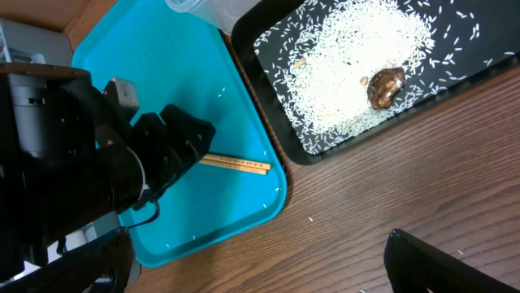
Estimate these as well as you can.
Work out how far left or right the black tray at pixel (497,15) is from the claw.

212 millimeters right

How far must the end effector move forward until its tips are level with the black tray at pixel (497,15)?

190 millimeters

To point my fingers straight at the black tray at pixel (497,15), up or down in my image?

Up

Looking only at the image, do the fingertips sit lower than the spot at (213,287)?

No

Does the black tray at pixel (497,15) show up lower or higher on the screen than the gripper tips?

Higher

